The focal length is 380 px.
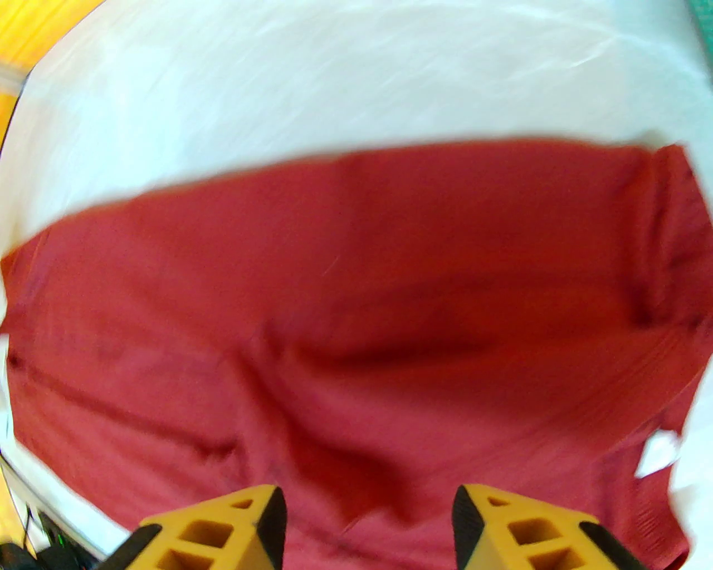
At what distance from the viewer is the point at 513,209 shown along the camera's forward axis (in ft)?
0.510

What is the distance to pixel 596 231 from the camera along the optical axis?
5.72 inches

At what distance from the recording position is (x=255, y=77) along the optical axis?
0.191 m

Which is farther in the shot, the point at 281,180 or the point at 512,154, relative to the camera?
the point at 281,180

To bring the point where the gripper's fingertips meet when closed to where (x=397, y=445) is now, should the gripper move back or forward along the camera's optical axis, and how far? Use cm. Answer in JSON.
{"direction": "forward", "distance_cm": 7.9}

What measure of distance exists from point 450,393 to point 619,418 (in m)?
0.086

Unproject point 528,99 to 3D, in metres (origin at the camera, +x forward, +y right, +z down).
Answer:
(0.153, 0.087, -0.104)

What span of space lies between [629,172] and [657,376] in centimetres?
10.0

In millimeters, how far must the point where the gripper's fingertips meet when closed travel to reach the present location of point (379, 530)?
106

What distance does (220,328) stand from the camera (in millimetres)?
192

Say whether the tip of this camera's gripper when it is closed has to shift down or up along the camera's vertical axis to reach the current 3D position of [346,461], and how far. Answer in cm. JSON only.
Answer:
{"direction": "down", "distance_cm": 2.9}

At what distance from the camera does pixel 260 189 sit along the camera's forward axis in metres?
0.186

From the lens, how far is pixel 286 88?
0.609 feet

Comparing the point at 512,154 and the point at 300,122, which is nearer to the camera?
the point at 512,154

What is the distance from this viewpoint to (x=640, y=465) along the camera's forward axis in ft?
0.449

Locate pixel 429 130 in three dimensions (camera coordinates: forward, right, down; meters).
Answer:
(0.166, 0.035, -0.085)

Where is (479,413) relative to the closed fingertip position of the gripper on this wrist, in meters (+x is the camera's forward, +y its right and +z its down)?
(0.066, 0.052, 0.000)

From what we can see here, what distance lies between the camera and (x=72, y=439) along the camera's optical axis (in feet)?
0.787

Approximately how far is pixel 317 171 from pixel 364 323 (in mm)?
79

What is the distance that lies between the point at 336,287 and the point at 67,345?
24.5 cm

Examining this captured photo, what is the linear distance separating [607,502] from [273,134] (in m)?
0.272

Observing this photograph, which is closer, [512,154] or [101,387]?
[512,154]

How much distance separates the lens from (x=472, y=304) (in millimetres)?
160

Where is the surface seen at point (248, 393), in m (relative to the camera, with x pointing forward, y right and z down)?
(0.188, -0.058, 0.047)

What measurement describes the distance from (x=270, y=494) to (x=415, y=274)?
11.4 cm
